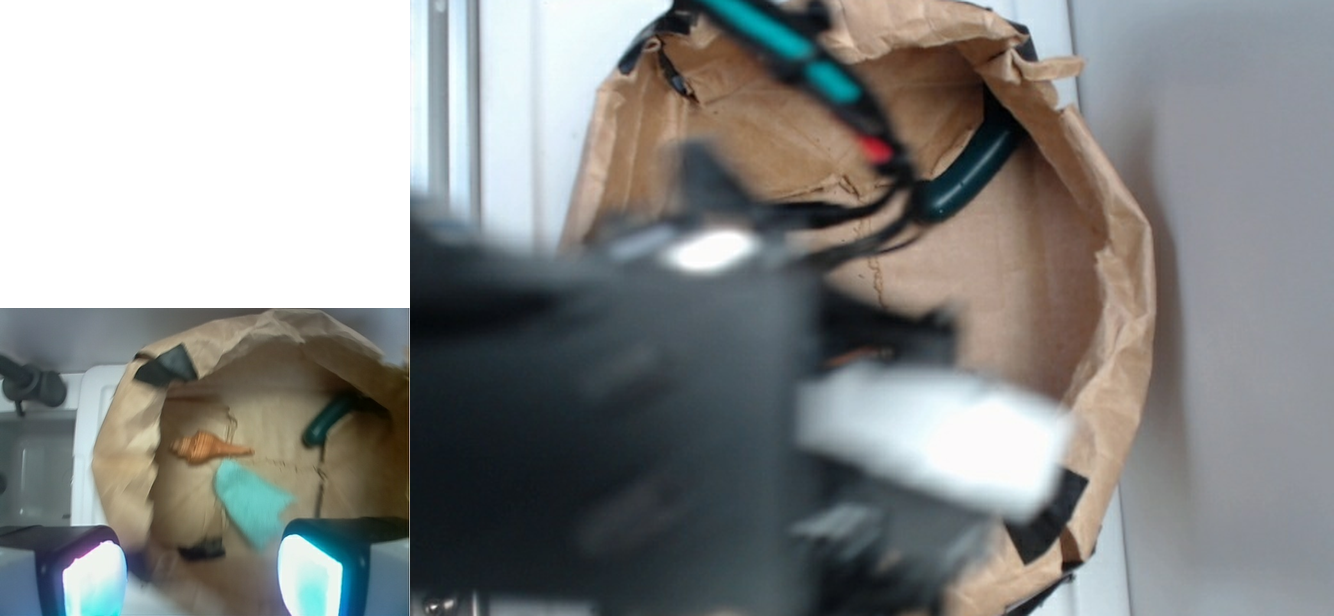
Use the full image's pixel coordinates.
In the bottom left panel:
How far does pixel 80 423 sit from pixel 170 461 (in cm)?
11.6

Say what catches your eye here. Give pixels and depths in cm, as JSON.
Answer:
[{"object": "brown paper-lined container", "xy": [122, 455], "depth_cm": 13.5}, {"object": "blue cloth", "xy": [251, 502], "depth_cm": 20.2}, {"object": "orange-brown seashell", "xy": [205, 448], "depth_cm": 20.7}]

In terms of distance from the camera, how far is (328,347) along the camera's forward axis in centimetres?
16.0

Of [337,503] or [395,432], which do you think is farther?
[337,503]

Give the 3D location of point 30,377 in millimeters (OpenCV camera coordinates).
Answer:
(-183, -97, 218)

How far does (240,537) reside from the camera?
8.57 inches

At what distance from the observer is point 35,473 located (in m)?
0.326

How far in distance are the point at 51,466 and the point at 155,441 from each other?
0.908 feet

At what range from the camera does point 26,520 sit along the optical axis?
1.049ft

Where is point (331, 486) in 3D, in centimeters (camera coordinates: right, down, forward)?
(14.9, 2.3, 22.4)

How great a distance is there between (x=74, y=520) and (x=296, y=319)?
28.3 centimetres

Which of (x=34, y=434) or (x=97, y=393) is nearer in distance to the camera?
(x=97, y=393)

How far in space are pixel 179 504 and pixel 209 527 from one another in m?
0.040

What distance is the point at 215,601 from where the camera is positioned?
11.0 cm

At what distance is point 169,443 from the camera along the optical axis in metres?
0.233

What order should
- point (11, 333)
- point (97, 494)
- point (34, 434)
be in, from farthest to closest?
point (34, 434) > point (11, 333) > point (97, 494)

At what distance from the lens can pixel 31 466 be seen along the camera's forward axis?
32.7 centimetres

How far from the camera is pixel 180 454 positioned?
214mm
